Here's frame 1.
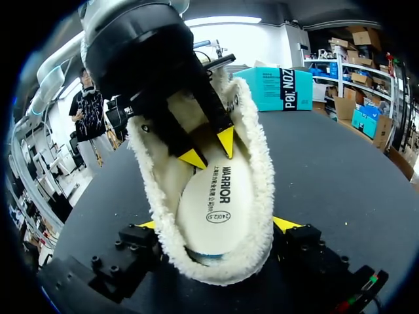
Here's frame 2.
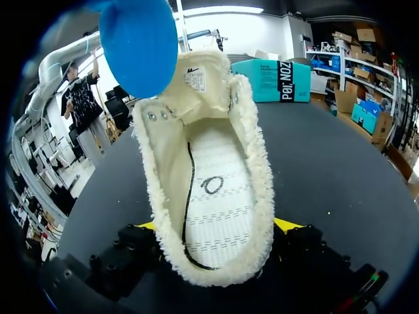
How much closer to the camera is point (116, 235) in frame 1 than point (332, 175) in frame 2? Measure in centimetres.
3.1cm

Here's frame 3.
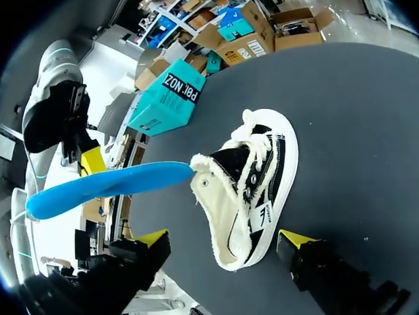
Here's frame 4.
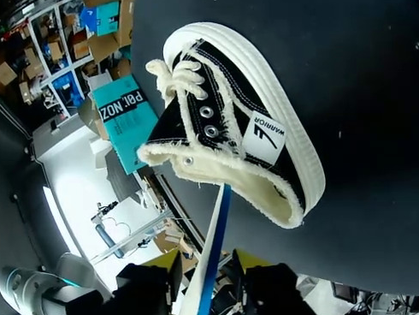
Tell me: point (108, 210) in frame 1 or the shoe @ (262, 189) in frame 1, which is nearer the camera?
the shoe @ (262, 189) in frame 1

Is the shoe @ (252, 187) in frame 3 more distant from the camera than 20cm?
no

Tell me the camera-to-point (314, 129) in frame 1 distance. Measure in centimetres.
approximately 25.8cm

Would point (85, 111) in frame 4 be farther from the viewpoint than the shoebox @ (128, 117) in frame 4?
yes

